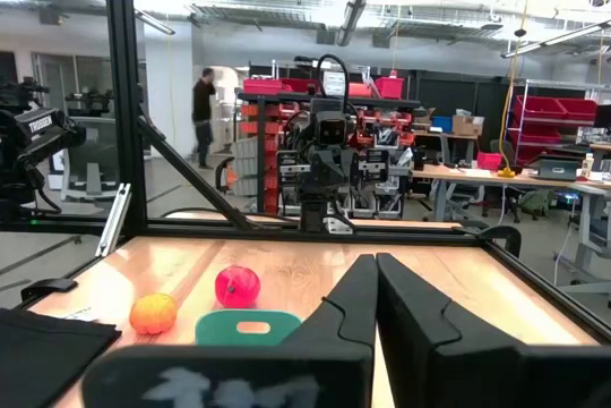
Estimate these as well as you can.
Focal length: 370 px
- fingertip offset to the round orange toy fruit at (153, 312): Left: 0.22 metres, then down: 0.21 metres, then forward: 0.25 metres.
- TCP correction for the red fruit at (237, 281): Left: 0.14 metres, then down: 0.20 metres.
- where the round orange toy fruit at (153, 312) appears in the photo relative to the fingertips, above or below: Below.
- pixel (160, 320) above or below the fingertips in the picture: Below.
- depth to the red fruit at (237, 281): 0.48 metres.
